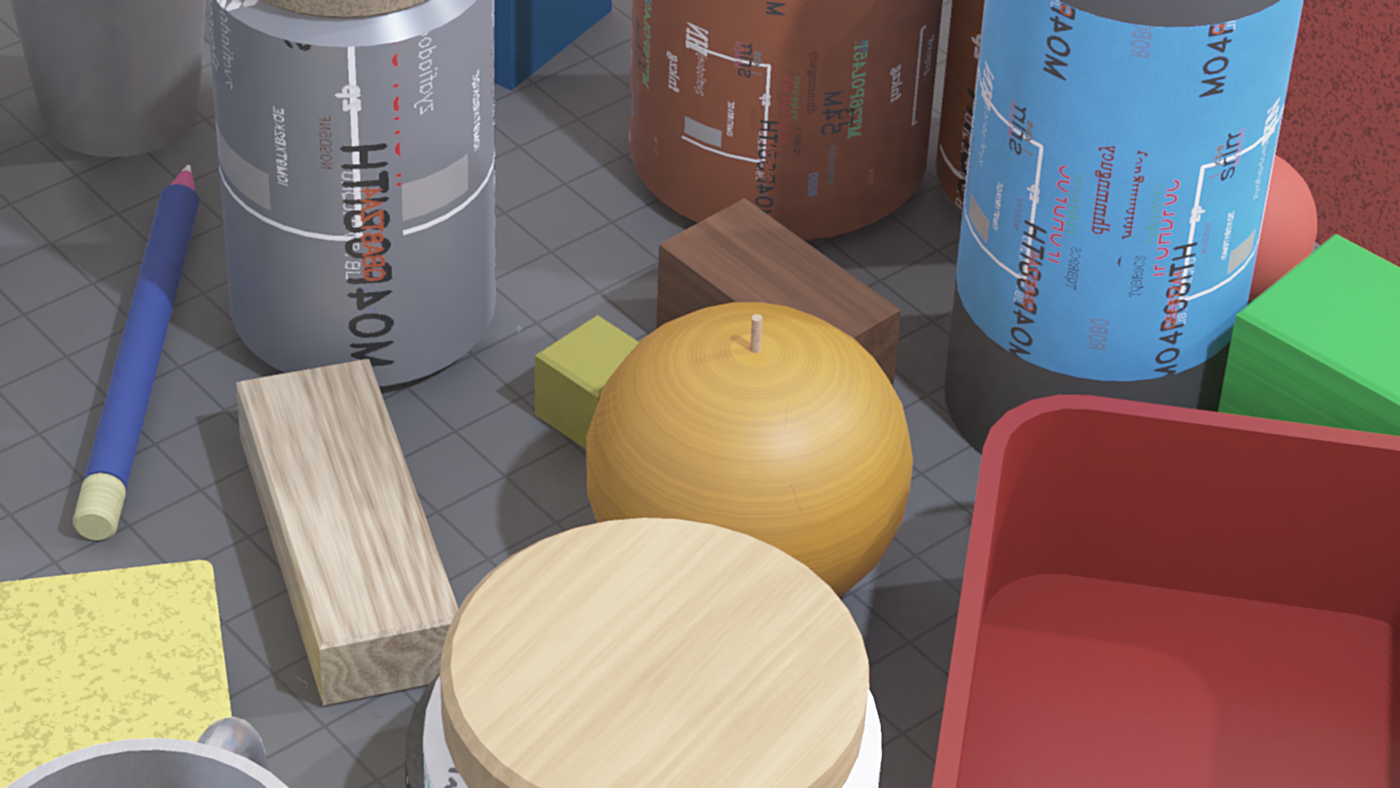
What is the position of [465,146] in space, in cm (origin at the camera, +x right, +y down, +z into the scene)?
(-6.0, -6.3, 87.3)

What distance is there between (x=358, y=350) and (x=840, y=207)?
0.15 m

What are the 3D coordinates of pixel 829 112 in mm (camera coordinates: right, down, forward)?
(35, -77, 930)

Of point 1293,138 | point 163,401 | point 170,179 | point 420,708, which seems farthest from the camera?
point 1293,138

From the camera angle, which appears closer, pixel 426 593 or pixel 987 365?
pixel 426 593

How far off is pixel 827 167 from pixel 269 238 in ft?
0.53

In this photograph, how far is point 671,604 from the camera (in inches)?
25.52

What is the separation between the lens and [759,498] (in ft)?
2.64

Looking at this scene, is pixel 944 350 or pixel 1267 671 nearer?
pixel 1267 671

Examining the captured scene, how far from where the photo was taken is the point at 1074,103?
815 mm

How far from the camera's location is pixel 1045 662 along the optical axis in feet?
2.77

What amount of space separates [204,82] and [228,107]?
153 mm

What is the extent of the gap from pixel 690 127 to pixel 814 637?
0.32 metres

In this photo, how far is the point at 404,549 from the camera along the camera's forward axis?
0.84 metres

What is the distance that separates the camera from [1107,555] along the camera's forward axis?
33.88 inches

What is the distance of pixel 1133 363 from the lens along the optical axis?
86.4cm

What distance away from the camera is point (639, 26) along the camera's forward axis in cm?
94.6
